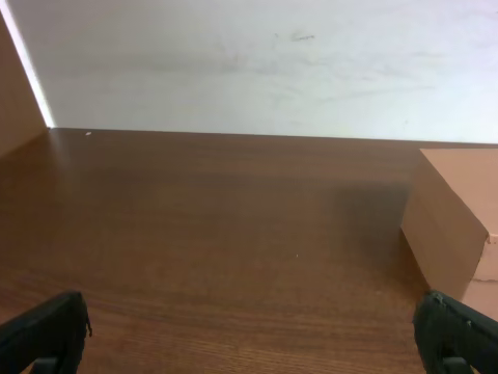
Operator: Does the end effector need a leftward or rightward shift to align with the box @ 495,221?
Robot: Should be right.
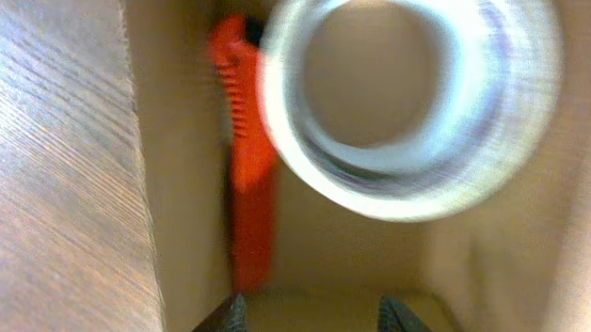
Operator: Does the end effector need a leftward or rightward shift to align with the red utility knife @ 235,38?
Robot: Should be left.
